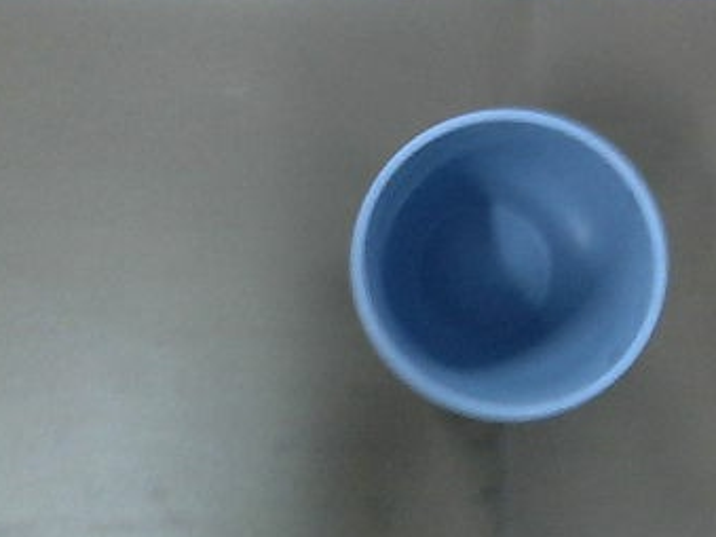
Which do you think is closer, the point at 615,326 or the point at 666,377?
the point at 615,326

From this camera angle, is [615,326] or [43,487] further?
[43,487]

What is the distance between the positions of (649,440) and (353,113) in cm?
15.8

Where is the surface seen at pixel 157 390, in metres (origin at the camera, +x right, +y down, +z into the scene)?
(-0.070, 0.043, 0.352)

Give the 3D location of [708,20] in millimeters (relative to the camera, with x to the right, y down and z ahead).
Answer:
(125, -89, 340)

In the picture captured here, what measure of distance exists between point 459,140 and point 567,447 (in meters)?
0.14

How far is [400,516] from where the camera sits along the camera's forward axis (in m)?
0.35

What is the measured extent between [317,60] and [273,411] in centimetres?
12.5

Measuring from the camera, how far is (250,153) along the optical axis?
350 mm

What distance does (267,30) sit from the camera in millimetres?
349

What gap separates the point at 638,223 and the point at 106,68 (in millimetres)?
198

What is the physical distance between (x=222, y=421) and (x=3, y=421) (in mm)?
76

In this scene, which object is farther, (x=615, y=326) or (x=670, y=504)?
(x=670, y=504)

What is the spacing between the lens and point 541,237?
33.7 cm

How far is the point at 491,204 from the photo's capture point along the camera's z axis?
33.6cm

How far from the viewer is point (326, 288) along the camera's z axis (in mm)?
349

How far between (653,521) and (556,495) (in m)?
0.04

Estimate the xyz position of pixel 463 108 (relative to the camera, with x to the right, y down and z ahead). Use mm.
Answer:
(38, -57, 346)

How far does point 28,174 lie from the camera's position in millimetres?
355

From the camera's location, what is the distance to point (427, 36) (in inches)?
13.63

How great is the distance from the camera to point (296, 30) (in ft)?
1.14
